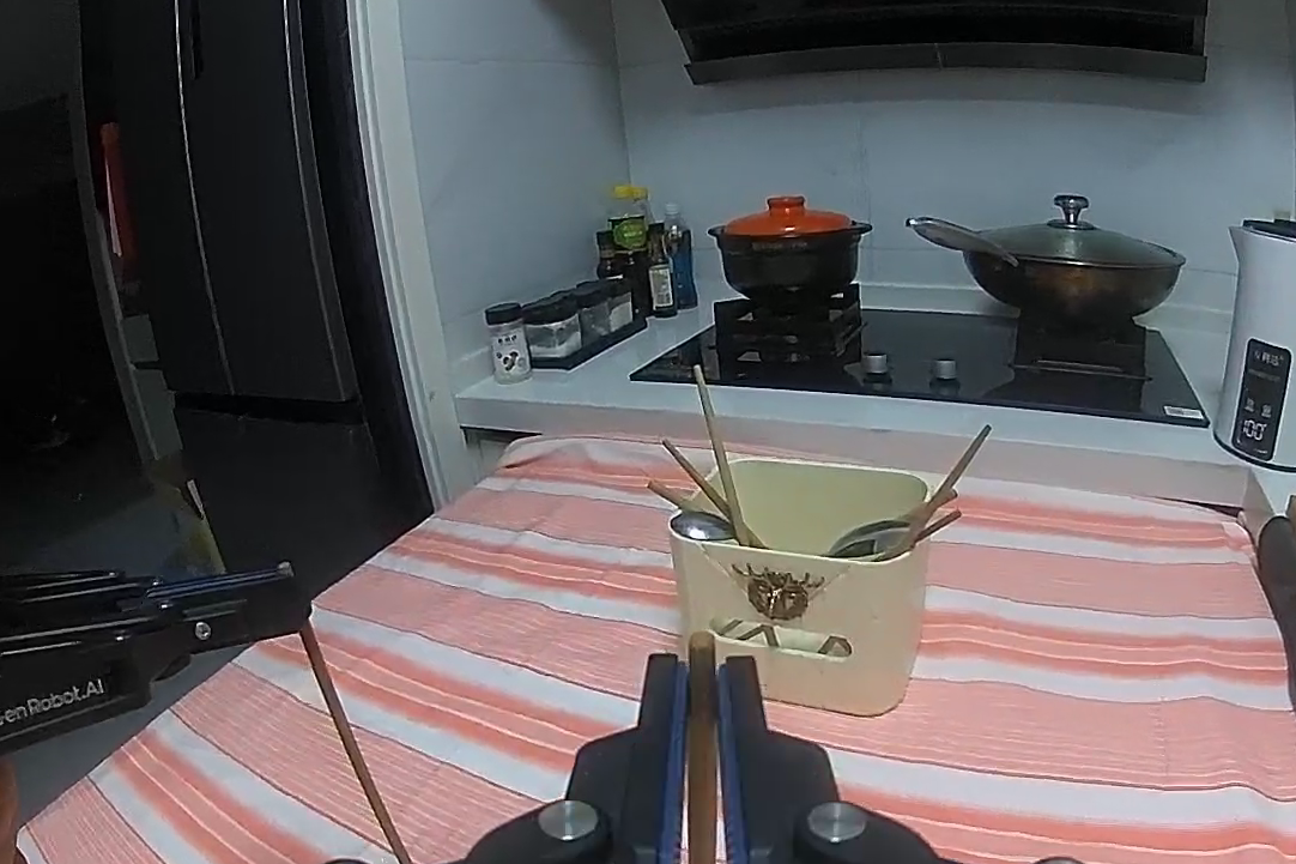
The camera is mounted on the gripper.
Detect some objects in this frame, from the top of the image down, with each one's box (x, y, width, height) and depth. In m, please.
- black pot with orange lid: [710, 195, 161, 109]; 0.991 m
- black gas stove: [631, 289, 578, 139]; 0.832 m
- cream utensil holder: [671, 458, 258, 257]; 0.453 m
- metal spoon: [670, 510, 67, 33]; 0.484 m
- metal spoon: [825, 518, 85, 43]; 0.459 m

